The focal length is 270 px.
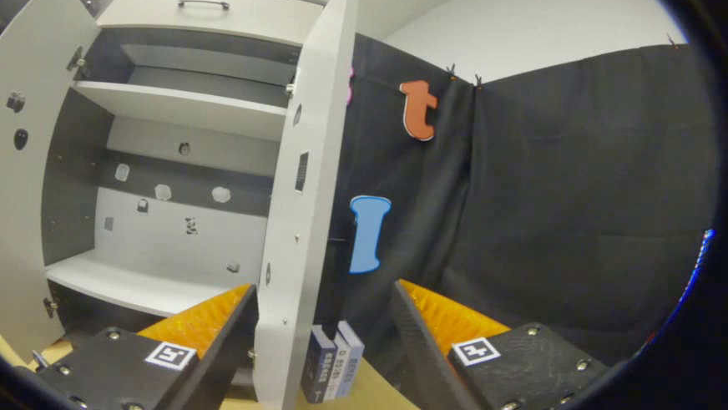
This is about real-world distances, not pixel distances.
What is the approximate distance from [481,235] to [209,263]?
2.933ft

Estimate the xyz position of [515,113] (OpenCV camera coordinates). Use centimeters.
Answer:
(60.1, -36.7, 86.0)

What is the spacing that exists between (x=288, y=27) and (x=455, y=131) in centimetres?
79.3

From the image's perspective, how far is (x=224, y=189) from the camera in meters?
0.620

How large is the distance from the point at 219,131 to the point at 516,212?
962 mm

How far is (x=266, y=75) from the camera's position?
57.1 centimetres

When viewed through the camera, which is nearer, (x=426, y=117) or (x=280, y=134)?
(x=280, y=134)

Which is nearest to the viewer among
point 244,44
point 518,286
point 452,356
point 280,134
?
point 452,356

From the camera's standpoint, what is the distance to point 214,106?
0.396 meters

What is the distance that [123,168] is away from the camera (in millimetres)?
482

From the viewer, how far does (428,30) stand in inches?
63.99

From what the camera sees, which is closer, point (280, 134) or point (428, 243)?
point (280, 134)

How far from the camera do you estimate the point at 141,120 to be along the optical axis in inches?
19.19

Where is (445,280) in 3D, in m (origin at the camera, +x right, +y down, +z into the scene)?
(0.334, 0.350, 1.010)

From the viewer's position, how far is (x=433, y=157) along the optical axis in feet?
3.215

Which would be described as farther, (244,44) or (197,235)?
(197,235)

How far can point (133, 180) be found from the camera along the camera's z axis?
50.3cm

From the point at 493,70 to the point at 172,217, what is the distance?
157.4 cm

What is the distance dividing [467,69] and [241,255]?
5.031 feet

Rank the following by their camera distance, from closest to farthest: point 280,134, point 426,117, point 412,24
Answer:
point 280,134
point 426,117
point 412,24

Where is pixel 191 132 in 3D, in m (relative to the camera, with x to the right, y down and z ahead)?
(-0.445, -0.207, 0.565)

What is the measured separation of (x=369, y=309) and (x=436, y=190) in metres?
0.574

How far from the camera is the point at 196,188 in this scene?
0.588 m
